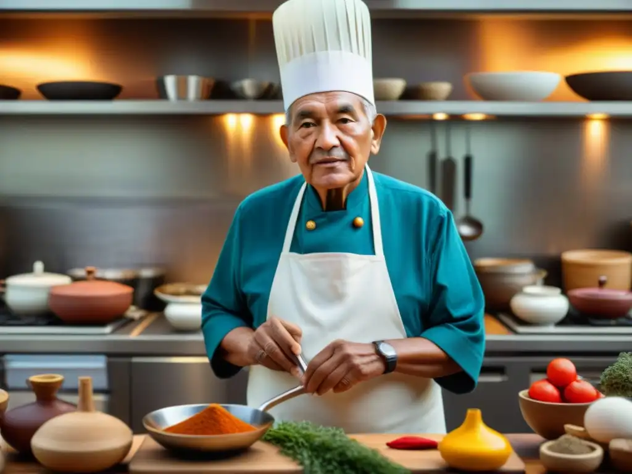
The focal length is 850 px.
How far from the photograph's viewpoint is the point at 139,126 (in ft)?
11.7

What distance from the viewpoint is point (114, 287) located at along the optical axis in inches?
122

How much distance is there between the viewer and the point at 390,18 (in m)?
3.42

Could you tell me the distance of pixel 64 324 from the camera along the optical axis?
3064 mm

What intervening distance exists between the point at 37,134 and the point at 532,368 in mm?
2215

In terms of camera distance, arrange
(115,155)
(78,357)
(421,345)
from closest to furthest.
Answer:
(421,345) < (78,357) < (115,155)

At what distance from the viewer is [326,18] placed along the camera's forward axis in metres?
1.91

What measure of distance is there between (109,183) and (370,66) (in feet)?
6.19

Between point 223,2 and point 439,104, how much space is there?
88 centimetres

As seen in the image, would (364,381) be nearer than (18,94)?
Yes

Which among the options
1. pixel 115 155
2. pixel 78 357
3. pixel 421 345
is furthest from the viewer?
pixel 115 155

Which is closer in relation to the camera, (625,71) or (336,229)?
(336,229)

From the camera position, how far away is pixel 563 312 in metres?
3.03

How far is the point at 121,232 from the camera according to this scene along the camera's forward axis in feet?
11.8

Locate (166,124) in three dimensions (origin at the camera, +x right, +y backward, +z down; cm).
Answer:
(-62, -355, -47)

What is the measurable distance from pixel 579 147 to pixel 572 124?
0.10 metres

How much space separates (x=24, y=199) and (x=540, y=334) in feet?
7.16

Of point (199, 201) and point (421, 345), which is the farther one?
point (199, 201)

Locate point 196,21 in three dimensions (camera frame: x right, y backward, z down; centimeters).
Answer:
(-49, -353, -89)

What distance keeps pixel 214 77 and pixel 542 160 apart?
4.63ft

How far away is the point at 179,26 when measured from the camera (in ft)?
11.6

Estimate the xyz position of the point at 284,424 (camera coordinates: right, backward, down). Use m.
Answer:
(-0.06, -1.52, 0.33)

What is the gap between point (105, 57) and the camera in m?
3.57
